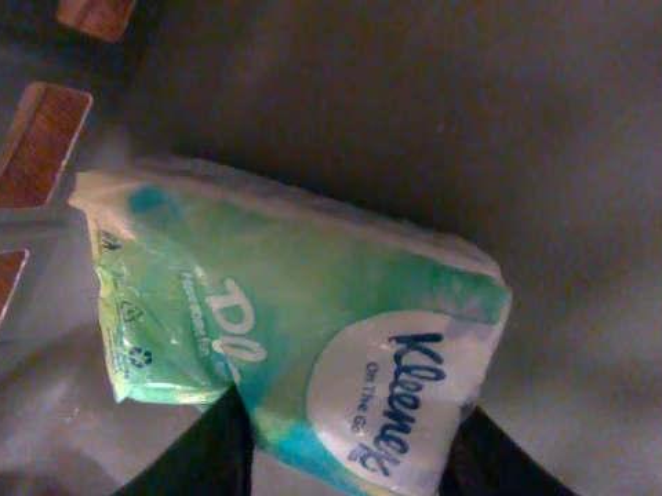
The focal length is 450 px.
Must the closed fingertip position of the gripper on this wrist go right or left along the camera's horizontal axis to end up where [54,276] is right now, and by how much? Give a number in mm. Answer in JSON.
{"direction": "left", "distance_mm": 82}

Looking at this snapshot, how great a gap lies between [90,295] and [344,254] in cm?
9.3

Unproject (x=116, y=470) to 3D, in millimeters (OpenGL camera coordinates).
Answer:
(-67, -70, -141)

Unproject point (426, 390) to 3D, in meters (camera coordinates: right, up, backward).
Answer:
(0.016, -0.023, -0.072)

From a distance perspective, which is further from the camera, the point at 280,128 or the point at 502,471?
the point at 280,128

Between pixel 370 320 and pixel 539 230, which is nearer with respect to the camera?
pixel 370 320

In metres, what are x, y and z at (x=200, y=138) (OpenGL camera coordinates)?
(-0.032, 0.027, -0.112)

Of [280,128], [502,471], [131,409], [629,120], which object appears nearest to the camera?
[502,471]

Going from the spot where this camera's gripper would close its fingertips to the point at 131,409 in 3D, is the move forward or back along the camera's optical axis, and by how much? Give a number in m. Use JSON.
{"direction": "forward", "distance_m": 0.039}

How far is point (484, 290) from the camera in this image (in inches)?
2.74

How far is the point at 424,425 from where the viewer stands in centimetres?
7.4

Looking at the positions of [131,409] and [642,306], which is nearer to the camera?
[642,306]

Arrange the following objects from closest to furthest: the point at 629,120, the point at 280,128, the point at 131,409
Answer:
the point at 629,120, the point at 280,128, the point at 131,409

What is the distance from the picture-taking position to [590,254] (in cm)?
9.2

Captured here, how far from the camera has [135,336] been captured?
8.9 centimetres

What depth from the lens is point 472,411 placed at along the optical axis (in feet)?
0.25

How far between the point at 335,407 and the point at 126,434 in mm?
93

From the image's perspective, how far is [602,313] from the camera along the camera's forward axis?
93 mm

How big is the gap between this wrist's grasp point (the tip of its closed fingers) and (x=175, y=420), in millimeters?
60

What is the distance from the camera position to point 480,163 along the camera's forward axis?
9.5 centimetres

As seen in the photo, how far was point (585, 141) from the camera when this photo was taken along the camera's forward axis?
88 mm

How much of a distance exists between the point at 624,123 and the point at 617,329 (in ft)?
0.14

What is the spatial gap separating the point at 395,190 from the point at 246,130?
0.127 ft

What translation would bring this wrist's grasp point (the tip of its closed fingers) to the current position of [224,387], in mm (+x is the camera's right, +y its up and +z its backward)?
(-23, 8, 10)

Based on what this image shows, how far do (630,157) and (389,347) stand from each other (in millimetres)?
63

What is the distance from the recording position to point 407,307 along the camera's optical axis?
0.07m

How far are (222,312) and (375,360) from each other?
0.092 feet
